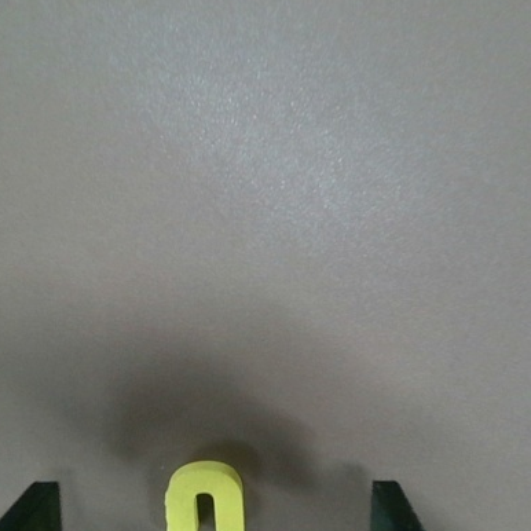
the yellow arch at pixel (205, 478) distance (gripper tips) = 0.008 m.
